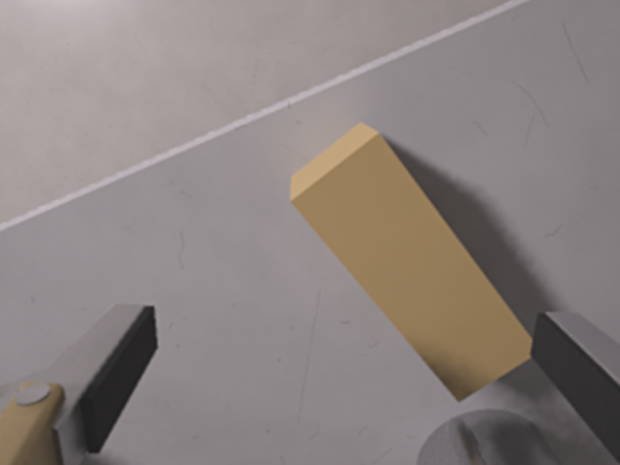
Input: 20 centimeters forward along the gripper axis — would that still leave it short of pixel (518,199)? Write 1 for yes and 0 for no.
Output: 0
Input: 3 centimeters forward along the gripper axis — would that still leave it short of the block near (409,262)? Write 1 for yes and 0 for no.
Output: 1
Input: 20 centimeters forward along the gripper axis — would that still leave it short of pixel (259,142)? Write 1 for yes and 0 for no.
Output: 0
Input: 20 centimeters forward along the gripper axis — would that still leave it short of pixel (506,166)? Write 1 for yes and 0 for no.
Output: 0
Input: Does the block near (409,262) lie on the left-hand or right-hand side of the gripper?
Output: right
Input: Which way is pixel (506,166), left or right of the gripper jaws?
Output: right
